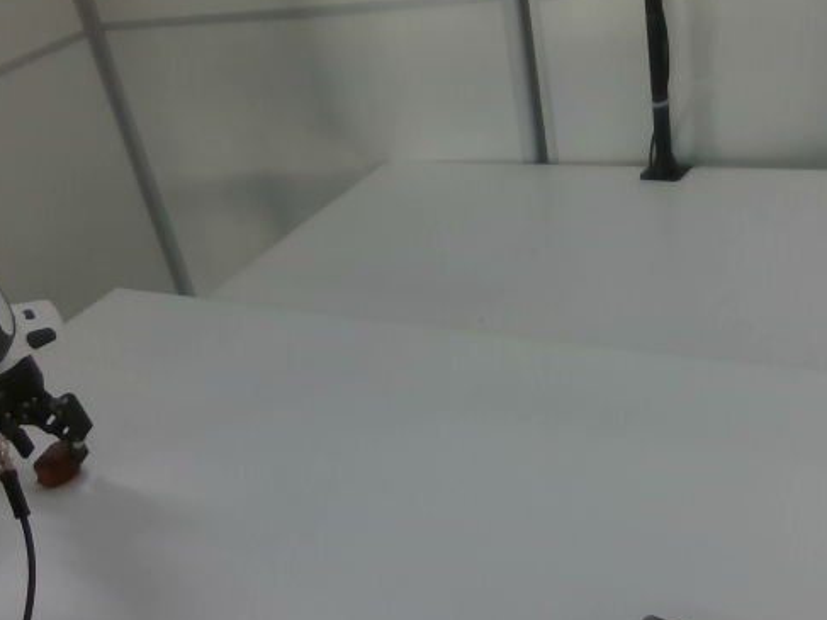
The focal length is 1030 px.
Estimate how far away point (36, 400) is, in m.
1.254
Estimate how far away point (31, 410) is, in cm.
126.7
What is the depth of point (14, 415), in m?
1.284
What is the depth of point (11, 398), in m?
1.228
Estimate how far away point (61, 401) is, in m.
1.254
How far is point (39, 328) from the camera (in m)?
1.205
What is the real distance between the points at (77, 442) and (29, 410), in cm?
7.1
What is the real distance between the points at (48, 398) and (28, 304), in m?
0.117
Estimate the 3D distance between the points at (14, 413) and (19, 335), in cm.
13.3
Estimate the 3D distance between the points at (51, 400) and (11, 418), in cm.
6.2
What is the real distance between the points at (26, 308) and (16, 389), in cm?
9.8
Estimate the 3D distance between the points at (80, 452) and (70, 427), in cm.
5.6
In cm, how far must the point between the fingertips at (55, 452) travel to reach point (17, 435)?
5.1
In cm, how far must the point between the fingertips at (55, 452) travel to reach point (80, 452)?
5.2
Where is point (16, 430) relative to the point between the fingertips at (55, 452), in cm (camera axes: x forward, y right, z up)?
-1.2, -4.6, 2.9
